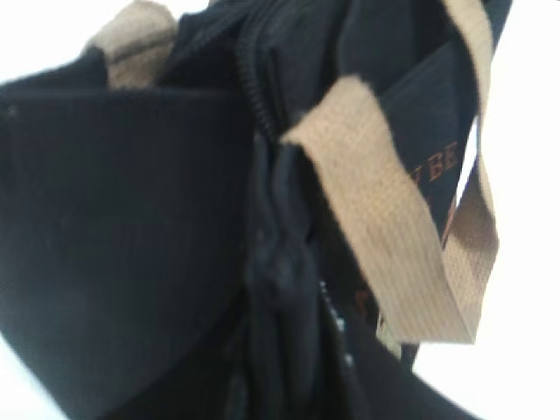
Question: Guess how far point <458, 372> is from the lens.
1: 13.8 cm
2: 21.6 cm
Answer: 2

Question: If you stretched a string from point <332, 359> straight to point <522, 172>, how long would it be?
1: 12.0 cm
2: 25.9 cm
3: 55.9 cm
Answer: 2

Question: does point <451, 364> sit closer to the lens than point <332, 359> does
1: No
2: Yes
Answer: 1

Question: i need the depth for point <176, 379>
1: 7.2 cm
2: 3.9 cm
Answer: 1

Question: Which sits further from the lens, point <437, 402> or point <522, 172>?
1: point <522, 172>
2: point <437, 402>
Answer: 1

Question: What's the depth of point <449, 407> in this frame?
1: 1.5 cm
2: 6.5 cm
3: 0.7 cm
4: 3.1 cm
Answer: 2

Question: I'm wondering how far point <449, 407> is from point <458, 372>.
1: 76.5 cm
2: 36.3 cm
3: 17.2 cm
Answer: 3

